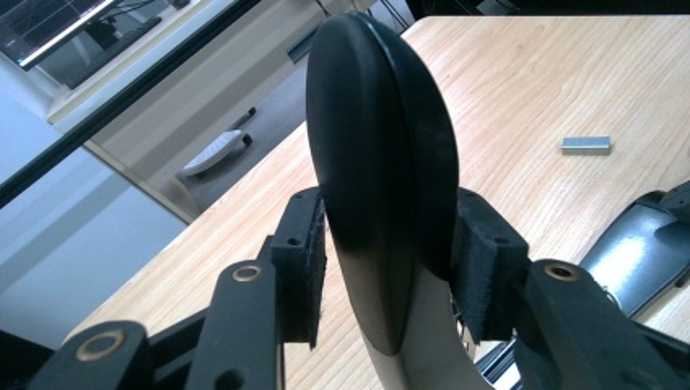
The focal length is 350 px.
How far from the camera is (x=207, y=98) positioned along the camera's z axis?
138.5 cm

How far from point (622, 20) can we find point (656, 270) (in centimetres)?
32.0

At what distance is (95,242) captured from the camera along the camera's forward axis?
129.6cm

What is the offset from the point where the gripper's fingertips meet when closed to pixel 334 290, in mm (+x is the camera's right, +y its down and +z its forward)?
(-20, 87, 230)

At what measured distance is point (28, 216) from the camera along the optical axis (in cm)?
115.8

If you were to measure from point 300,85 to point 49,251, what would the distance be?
1477mm

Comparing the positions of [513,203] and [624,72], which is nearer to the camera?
[513,203]

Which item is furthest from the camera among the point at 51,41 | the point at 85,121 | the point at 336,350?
the point at 51,41

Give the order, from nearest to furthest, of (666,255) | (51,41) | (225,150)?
(666,255), (51,41), (225,150)

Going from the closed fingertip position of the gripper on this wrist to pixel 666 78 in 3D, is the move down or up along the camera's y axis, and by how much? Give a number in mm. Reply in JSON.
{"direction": "up", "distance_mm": 111}

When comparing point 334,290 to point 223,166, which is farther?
point 223,166

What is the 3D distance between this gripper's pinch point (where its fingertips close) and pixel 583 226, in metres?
0.24

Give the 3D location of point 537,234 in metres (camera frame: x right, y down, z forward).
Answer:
(0.156, 0.033, 0.283)

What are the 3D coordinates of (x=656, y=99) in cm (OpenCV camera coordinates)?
(27.7, -8.3, 30.9)

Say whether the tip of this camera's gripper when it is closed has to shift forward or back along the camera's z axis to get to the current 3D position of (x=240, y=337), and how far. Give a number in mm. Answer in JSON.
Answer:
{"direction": "back", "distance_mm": 59}

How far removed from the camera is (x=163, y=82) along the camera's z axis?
1269 millimetres

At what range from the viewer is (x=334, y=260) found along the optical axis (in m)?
0.37

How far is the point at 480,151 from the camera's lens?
0.37 m

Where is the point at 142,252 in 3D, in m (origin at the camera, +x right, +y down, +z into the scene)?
(-0.808, 0.238, 1.405)

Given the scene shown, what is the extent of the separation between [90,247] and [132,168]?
33.1 cm

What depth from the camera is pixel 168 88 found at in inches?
50.62

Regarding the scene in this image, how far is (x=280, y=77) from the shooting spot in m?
1.53

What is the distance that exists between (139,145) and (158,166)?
11.0cm

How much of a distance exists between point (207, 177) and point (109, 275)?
718 millimetres

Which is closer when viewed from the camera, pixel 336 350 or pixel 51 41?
pixel 336 350

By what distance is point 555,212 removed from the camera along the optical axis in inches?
11.32

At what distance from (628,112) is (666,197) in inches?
4.88
